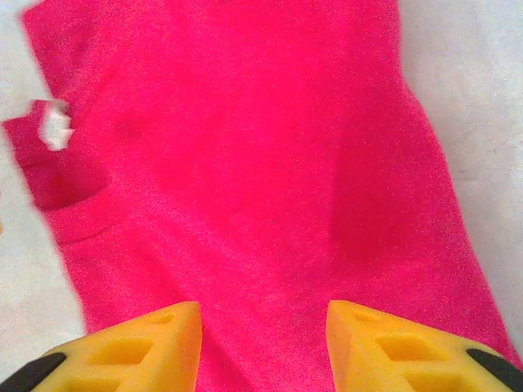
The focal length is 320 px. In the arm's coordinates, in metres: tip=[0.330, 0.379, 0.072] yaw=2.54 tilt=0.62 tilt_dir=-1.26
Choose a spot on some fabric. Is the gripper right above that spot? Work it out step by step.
Fabric: pixel (251, 171)
Spot straight below the gripper: (316, 271)
Offset right in the picture ≈ -0.029 m
Offset up in the picture ≈ 0.042 m
Picture right, in the arm's axes = (cos(yaw), sin(yaw)) = (cos(2.54), sin(2.54)) = (-0.824, 0.566)
Picture up, in the arm's axes = (-sin(yaw), cos(yaw)) = (-0.566, -0.824)
Move = offset right × picture right + offset up × picture up = -0.029 × (-0.824, 0.566) + 0.042 × (-0.566, -0.824) = (0.000, -0.051) m
Target = tip + move = (0.330, 0.379) + (0.000, -0.051) = (0.330, 0.328) m
Distance to move = √(0.000² + (-0.051)²) = 0.051 m
Lined up (within 0.02 m)? 0.051 ≥ 0.02, so no
